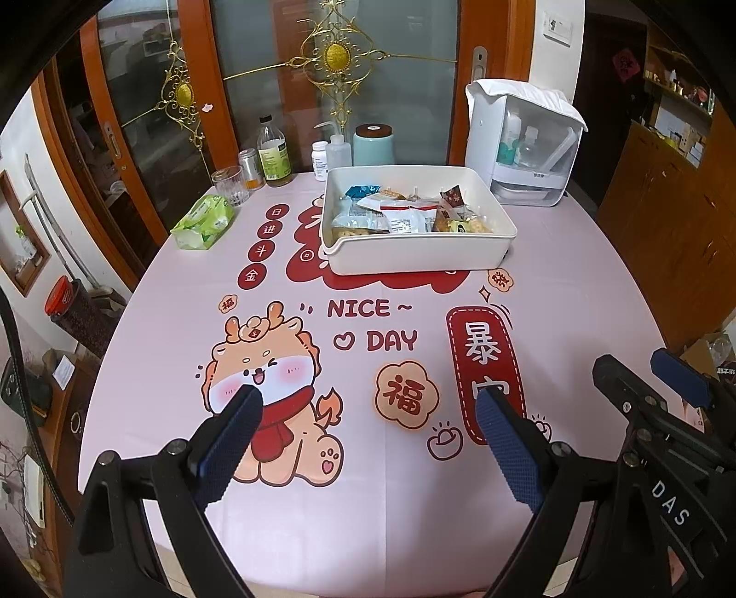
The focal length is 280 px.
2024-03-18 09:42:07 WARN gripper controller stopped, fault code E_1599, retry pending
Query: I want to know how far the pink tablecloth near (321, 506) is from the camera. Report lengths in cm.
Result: 26.3 centimeters from the camera.
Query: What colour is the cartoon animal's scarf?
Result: Red
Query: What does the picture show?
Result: A pink table with a festive cartoon cover holds a white bin of packaged items, with bottles and other containers behind it and black gripper parts in the foreground.
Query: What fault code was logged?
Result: The logged fault code is E_1599.
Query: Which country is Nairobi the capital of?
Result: Kenya
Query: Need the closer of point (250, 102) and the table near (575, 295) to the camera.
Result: Should be the table near (575, 295).
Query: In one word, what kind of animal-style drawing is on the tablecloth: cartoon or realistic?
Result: Cartoon
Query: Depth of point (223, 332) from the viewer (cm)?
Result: That's 40.6 centimeters.
